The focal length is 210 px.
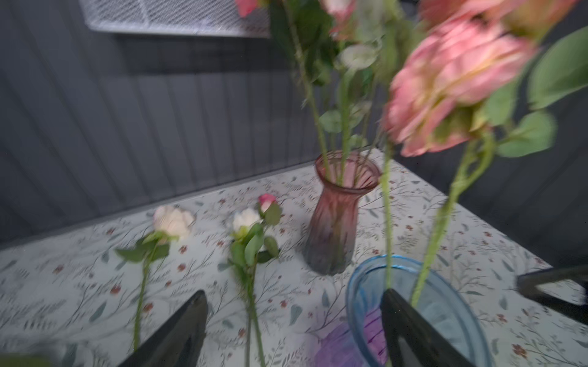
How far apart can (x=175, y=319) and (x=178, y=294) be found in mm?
362

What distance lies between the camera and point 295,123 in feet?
2.07

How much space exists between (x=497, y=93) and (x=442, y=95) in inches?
1.05

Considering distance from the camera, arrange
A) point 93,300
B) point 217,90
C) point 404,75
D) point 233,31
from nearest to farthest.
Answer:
1. point 404,75
2. point 233,31
3. point 93,300
4. point 217,90

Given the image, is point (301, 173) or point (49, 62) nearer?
point (49, 62)

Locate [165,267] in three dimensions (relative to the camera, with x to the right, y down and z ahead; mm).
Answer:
(-251, 152, 401)

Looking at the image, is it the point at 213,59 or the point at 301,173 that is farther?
the point at 301,173

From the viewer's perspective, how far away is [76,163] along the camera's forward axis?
42.7 cm

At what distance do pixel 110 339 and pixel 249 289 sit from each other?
0.694ft

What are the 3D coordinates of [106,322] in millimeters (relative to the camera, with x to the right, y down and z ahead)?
(-299, 206, 327)

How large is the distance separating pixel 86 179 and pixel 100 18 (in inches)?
13.45

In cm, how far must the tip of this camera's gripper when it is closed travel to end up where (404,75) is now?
13.8

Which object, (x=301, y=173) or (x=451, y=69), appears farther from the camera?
(x=301, y=173)

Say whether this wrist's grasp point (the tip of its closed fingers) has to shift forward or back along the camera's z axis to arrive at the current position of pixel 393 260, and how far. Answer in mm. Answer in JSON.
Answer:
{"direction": "forward", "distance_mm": 98}

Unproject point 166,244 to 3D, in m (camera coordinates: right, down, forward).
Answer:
(-0.268, 0.119, 0.432)

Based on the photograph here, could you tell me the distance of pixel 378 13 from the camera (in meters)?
0.16

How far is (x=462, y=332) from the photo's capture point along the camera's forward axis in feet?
0.52

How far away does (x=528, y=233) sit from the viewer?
1.741 ft

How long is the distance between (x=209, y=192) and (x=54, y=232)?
31.8 cm

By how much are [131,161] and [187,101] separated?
7.24 inches

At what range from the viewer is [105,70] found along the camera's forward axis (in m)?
0.37

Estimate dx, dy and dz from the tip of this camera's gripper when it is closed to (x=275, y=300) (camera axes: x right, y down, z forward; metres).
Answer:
(-0.034, 0.146, 0.276)

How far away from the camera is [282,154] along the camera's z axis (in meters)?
0.67

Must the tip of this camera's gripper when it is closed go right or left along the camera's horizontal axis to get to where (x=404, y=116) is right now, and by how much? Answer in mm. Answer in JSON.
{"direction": "right", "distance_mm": 71}

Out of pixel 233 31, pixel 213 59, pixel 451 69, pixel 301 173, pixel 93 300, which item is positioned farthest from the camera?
pixel 301 173

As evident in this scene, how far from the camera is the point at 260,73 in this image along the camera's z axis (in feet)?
1.65

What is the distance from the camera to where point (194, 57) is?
16.70 inches
